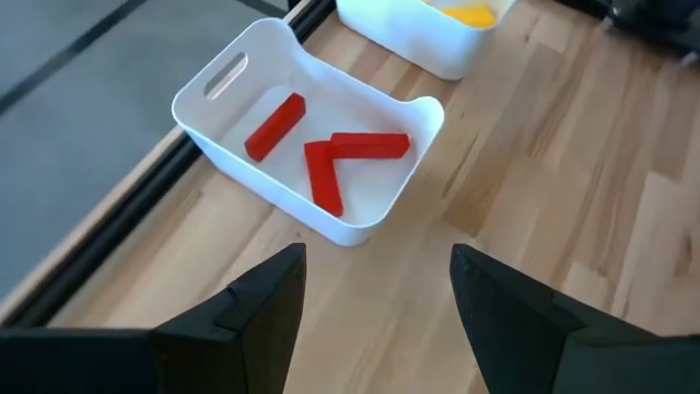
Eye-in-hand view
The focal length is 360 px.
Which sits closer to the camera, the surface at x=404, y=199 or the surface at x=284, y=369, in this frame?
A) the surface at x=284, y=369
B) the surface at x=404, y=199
A)

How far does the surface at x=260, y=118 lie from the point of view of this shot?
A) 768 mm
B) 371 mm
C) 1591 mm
B)

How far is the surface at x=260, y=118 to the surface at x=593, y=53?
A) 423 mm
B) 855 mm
A)

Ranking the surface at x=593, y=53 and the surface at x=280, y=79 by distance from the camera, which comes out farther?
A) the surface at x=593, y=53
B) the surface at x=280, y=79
A)

